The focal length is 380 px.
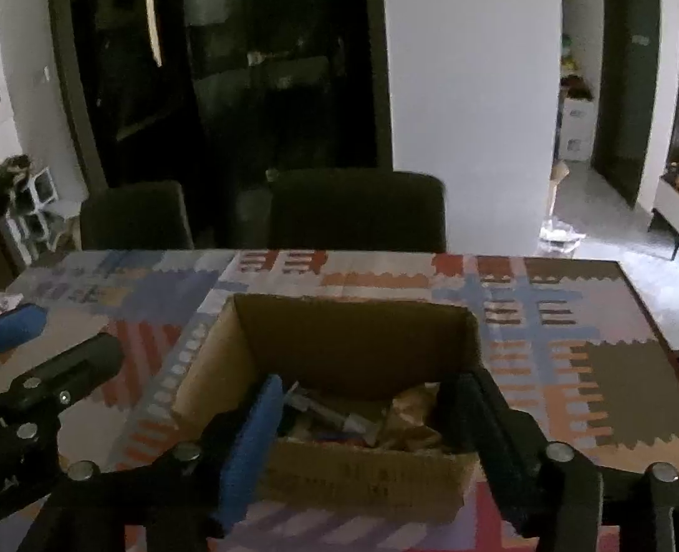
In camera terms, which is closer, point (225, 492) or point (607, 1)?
point (225, 492)

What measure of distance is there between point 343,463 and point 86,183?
2.06 m

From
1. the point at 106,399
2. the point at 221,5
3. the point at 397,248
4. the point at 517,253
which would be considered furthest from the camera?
the point at 517,253

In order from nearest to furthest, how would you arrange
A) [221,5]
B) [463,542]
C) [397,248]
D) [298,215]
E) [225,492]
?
[225,492] → [463,542] → [397,248] → [298,215] → [221,5]

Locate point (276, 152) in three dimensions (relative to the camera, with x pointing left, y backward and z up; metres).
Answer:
(0.268, -1.534, 0.512)

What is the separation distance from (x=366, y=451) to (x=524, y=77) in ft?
4.28

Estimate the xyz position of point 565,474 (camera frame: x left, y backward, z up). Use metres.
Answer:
(-0.050, -0.068, -0.045)

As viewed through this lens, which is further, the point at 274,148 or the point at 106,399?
the point at 274,148

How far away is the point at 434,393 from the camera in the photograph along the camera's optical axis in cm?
37.4

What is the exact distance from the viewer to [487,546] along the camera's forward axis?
269 millimetres

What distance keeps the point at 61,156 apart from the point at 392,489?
2.19 metres

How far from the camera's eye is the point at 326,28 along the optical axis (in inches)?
46.59

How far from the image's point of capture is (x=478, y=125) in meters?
1.21

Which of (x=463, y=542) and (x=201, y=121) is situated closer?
(x=463, y=542)

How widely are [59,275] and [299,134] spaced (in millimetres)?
1039

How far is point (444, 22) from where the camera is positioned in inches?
40.24

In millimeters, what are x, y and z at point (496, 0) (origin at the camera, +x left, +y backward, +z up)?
(-486, -935, 900)

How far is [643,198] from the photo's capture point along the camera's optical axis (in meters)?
2.00

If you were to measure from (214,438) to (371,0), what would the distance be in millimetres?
1325

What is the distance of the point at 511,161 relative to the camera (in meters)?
1.27

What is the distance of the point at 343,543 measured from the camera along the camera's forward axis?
0.29 m

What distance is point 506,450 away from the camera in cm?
8.4

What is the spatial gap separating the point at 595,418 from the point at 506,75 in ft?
3.78
